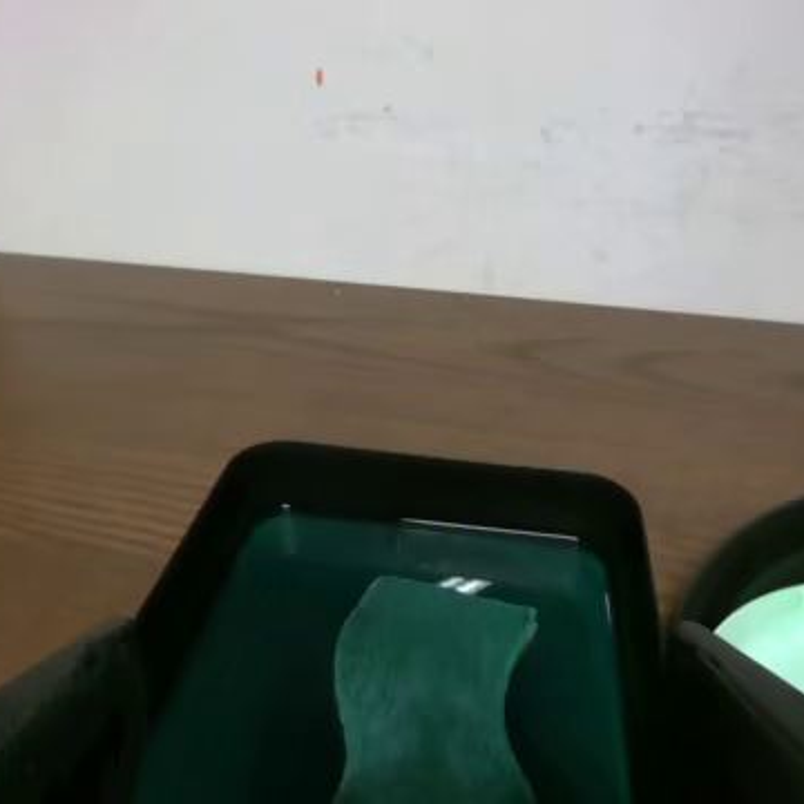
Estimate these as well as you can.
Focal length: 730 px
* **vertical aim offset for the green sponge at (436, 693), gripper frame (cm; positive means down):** +12
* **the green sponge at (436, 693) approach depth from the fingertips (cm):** 11
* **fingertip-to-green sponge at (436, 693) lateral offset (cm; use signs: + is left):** -1
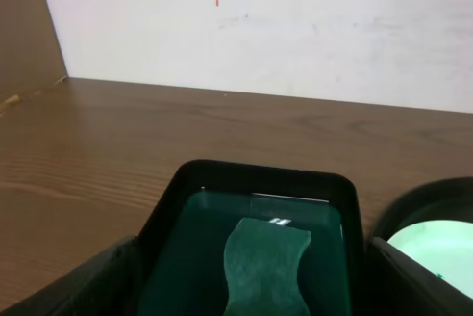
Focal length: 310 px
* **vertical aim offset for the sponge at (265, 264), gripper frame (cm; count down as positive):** +12
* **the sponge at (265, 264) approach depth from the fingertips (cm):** 11
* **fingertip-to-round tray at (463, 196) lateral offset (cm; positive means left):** -24
